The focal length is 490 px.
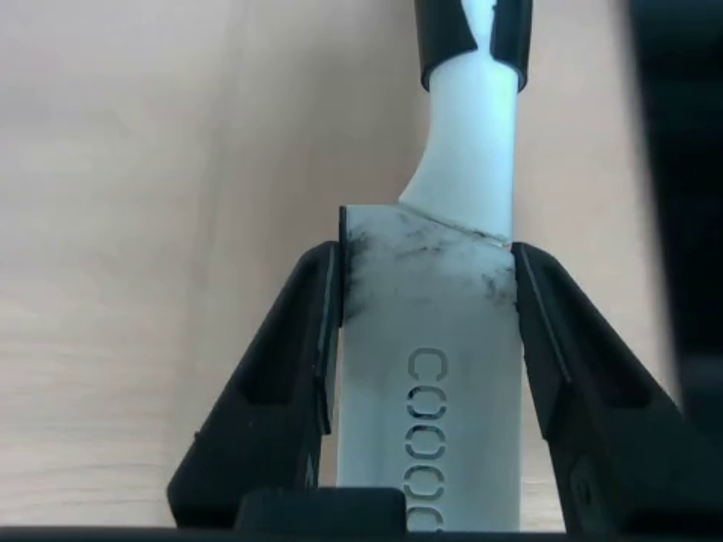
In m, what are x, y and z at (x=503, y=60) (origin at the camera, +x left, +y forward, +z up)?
(-0.041, 0.140, 0.061)

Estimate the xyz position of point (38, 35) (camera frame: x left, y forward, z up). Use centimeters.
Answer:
(17.6, 27.8, 12.9)

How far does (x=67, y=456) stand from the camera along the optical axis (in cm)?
20.6

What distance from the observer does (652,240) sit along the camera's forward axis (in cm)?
21.6

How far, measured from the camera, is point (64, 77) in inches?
10.53

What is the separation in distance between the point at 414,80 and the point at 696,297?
0.555 feet

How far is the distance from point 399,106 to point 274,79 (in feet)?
0.222

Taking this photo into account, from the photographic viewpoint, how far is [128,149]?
25.1 centimetres

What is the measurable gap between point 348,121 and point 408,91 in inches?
1.39

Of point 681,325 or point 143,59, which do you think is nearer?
point 681,325

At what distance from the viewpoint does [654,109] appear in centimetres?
23.7

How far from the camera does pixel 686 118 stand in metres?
0.234

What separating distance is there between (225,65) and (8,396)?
18.6 cm

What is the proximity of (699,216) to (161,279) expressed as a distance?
0.816 ft

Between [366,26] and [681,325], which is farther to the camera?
[366,26]

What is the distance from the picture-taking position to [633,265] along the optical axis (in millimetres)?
213

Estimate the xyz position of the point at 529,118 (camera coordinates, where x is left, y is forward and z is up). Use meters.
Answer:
(-0.084, 0.241, 0.076)

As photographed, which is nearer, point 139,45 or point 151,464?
point 151,464

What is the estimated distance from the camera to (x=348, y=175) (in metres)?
0.238

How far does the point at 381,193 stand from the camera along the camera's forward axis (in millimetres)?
233

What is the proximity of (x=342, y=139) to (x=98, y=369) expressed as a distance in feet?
0.497
